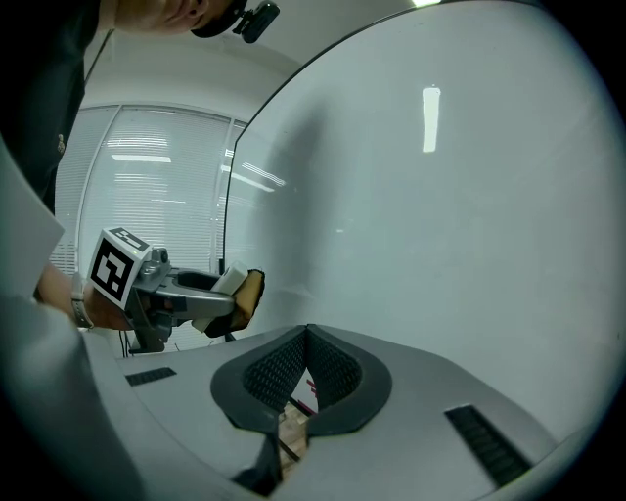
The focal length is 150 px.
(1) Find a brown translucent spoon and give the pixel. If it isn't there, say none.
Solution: none
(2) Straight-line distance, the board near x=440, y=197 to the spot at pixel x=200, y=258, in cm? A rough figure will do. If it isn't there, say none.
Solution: Around 125 cm
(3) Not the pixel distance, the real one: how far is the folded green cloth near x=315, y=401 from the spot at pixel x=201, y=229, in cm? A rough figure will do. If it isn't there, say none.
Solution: none
